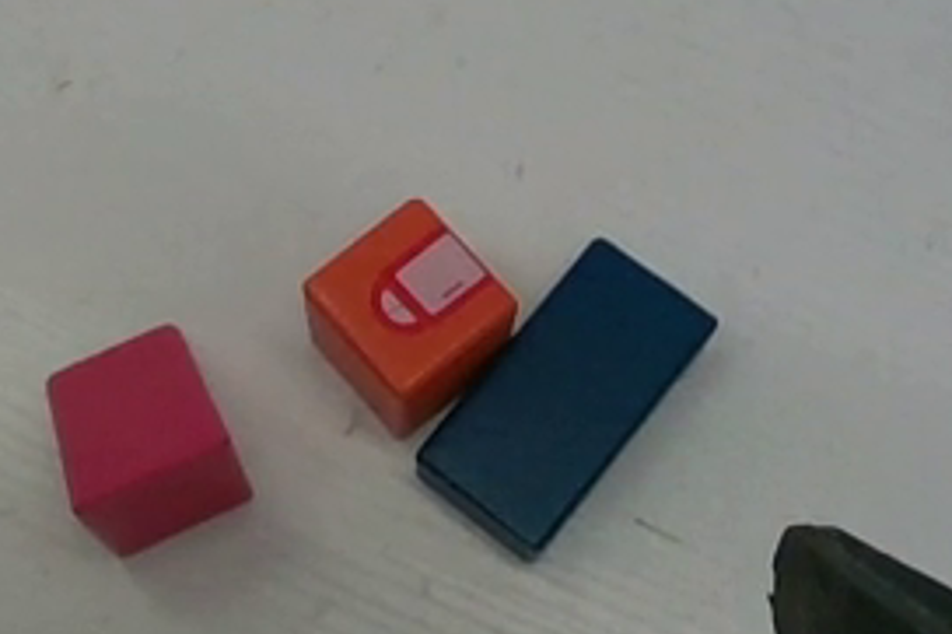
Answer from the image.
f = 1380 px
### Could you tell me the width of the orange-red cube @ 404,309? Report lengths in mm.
33mm

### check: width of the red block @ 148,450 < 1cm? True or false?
False

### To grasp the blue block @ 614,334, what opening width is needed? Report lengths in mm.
29mm

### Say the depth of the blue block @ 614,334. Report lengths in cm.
26.6cm

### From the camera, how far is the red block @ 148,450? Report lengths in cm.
24.0cm

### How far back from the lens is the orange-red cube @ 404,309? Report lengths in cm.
25.2cm

